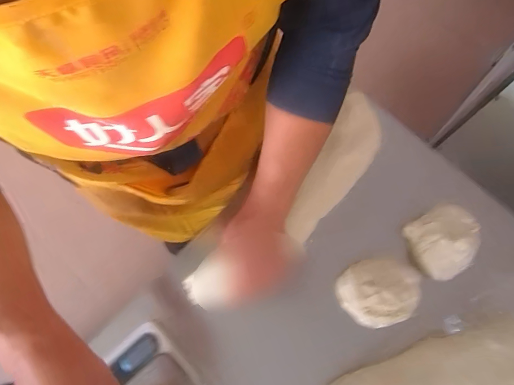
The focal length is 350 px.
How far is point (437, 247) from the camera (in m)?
0.476
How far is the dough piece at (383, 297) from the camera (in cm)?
49.4
